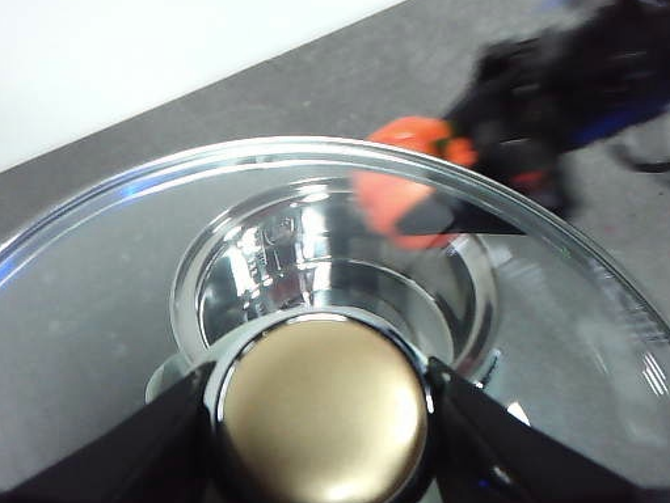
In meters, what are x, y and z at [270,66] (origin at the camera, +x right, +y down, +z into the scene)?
(-0.097, -0.280, 0.899)

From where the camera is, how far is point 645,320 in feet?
0.566

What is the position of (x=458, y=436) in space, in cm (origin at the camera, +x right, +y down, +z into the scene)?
(2.2, 3.4, 10.8)

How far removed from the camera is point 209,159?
0.604ft

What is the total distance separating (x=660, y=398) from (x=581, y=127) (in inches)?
7.53

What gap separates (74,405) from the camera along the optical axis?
0.180 m

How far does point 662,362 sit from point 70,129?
2.583ft

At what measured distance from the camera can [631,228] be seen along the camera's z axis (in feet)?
2.099

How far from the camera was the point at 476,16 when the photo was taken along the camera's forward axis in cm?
96.6

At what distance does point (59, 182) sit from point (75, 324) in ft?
2.130

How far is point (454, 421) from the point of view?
0.109 m

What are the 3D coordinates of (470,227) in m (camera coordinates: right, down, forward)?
(0.044, -0.008, 0.194)

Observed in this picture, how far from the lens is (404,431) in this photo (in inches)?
4.04

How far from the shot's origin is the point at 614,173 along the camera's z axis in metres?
0.699

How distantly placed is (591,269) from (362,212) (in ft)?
0.234

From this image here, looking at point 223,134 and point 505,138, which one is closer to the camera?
point 505,138

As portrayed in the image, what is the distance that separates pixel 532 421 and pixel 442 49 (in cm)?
80.4

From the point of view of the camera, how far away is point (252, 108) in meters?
0.829

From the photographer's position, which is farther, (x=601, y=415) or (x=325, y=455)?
(x=601, y=415)

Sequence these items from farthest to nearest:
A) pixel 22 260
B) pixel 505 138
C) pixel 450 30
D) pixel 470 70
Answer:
pixel 450 30, pixel 470 70, pixel 505 138, pixel 22 260

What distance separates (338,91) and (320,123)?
80 mm

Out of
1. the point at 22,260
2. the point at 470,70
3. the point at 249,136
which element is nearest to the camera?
the point at 22,260

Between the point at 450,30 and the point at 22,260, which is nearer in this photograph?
the point at 22,260
